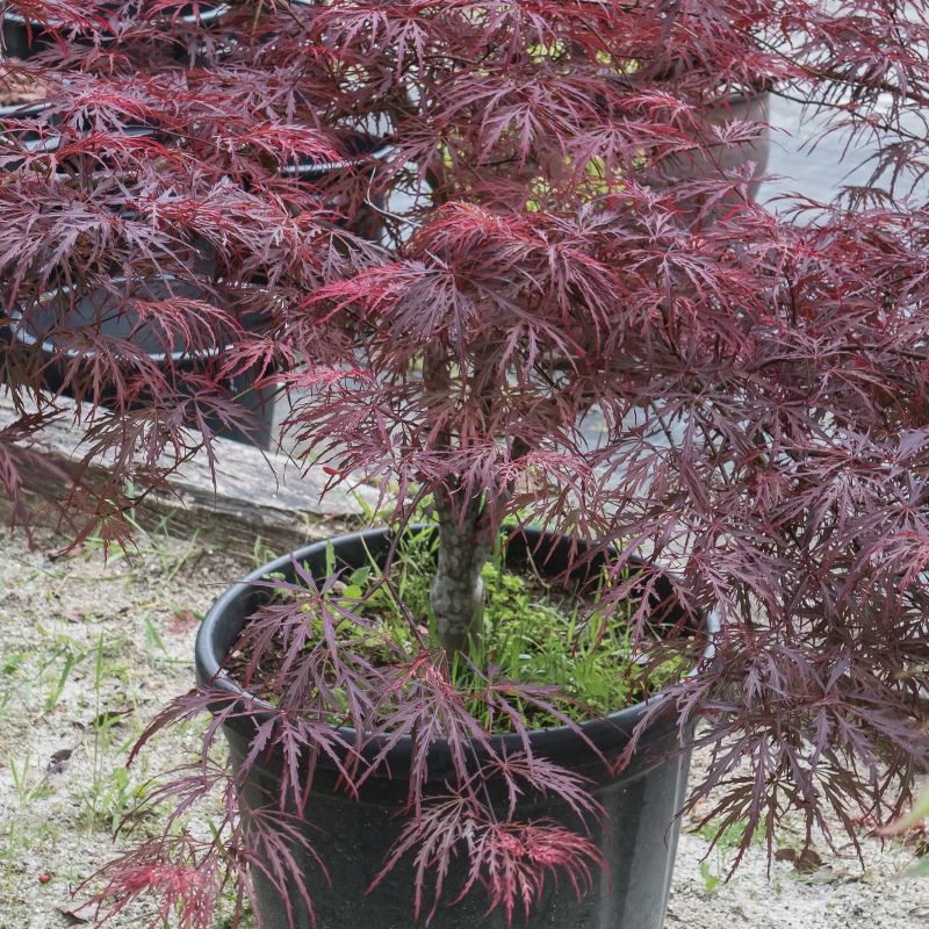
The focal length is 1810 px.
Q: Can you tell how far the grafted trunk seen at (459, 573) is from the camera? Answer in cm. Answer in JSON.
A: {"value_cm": 164.8}
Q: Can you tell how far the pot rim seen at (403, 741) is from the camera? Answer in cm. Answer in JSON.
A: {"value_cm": 144.6}
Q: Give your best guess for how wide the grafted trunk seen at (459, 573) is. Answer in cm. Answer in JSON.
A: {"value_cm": 4.0}
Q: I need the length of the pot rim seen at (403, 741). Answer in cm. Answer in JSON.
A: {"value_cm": 38.7}
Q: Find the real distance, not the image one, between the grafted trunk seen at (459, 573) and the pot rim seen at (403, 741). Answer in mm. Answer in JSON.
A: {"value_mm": 240}
